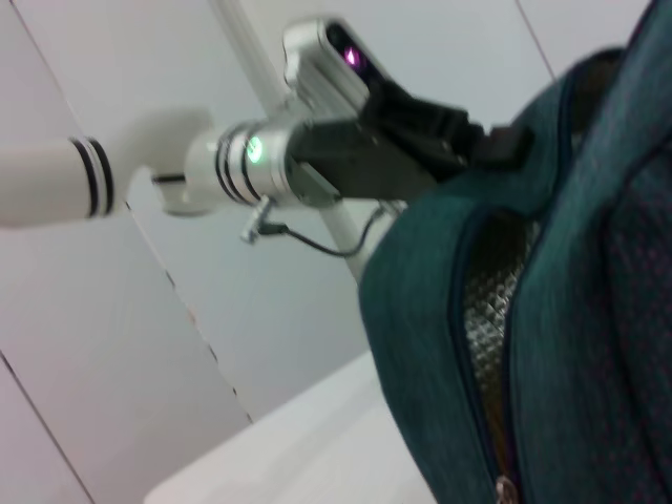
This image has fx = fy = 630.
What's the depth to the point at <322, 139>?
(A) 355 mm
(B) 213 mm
A
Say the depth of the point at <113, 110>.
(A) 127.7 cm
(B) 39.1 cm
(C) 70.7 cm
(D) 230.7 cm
A
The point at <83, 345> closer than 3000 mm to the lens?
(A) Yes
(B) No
A
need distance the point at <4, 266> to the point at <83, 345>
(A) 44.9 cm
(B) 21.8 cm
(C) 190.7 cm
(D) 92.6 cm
B
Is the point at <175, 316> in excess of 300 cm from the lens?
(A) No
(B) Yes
A
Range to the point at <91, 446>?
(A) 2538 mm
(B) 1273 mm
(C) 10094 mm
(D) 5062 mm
B
